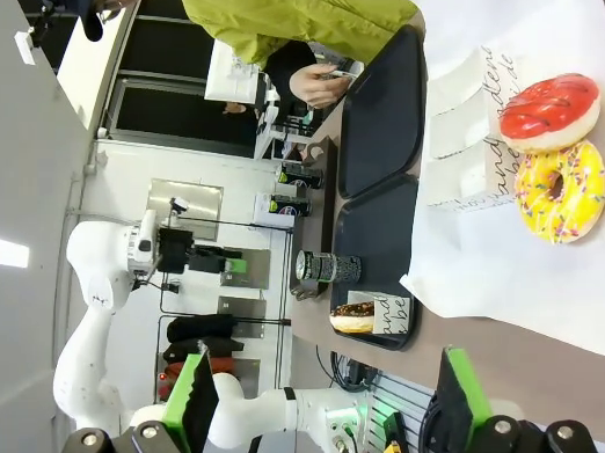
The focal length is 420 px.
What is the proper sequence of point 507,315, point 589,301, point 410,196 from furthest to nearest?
point 410,196 → point 507,315 → point 589,301

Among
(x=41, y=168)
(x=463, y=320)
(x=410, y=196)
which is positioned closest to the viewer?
(x=463, y=320)

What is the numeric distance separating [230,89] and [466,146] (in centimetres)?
302.2

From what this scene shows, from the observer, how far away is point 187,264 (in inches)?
29.74

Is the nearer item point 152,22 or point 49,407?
point 49,407

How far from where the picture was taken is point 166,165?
3.956 metres

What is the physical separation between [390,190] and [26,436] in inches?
119.74

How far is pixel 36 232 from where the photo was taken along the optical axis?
8.725 ft

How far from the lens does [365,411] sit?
0.960 metres

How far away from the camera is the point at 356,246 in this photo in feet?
2.591

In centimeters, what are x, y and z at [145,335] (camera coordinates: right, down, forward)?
(-144.4, 98.6, 357.5)

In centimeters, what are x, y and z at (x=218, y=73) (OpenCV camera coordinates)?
(-67.3, -121.9, 315.4)

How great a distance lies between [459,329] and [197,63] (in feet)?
14.489

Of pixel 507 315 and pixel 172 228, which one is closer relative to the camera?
pixel 507 315

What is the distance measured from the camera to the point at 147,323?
3600mm

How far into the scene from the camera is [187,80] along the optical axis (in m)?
4.158

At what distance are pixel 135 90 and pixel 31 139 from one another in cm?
182.3

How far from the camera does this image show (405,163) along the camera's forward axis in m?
0.630

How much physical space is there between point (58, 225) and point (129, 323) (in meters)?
1.113

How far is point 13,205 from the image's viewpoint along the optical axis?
2.268 meters

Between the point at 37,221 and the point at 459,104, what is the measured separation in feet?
10.160

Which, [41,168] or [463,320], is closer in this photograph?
[463,320]

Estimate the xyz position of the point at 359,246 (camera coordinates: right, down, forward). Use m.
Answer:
(0.106, 0.036, 0.773)
